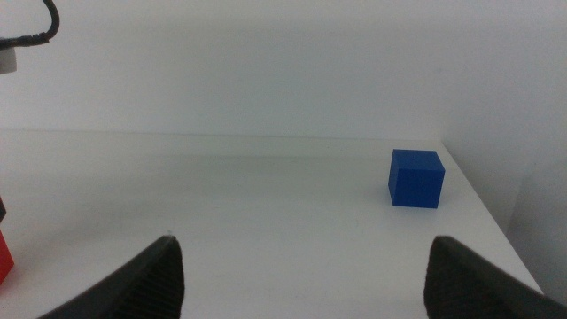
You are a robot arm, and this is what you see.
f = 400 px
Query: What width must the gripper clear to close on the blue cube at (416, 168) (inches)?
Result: 2.3 in
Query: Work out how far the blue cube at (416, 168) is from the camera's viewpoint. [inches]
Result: 17.8 in
